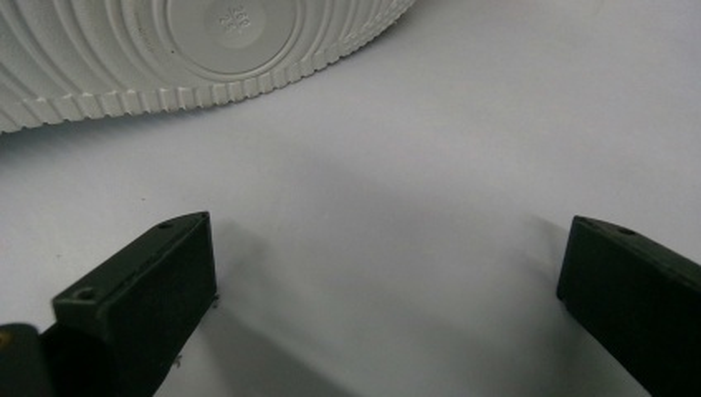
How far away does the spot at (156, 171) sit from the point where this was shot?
11.7 cm from the camera.

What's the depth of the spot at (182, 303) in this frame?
It's 7.1 cm away.

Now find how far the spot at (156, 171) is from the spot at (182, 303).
6.3 cm or so.

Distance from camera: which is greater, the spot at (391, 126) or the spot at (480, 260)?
I'd go with the spot at (391, 126).

